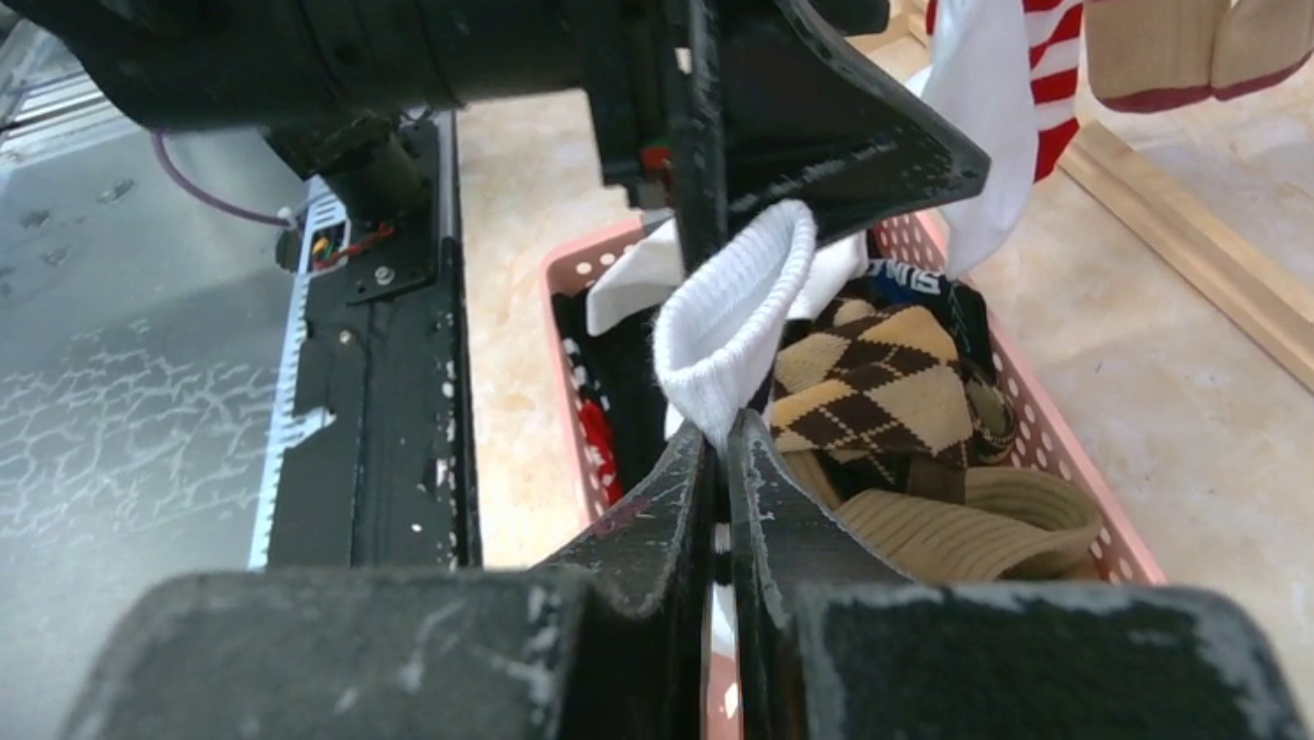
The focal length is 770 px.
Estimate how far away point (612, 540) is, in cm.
8.4
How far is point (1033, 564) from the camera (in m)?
0.278
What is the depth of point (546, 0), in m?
0.166
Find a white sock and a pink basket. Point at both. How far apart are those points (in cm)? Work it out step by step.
White sock: at (717, 330), depth ≈ 14.0 cm
Pink basket: at (909, 242), depth ≈ 42.5 cm
Difference across the image ≈ 10.6 cm
Depth difference = 42.5 − 14.0 = 28.5 cm
Straight-line distance = √(difference across the image² + depth difference²) = √(10.6² + 28.5²) = 30.4 cm
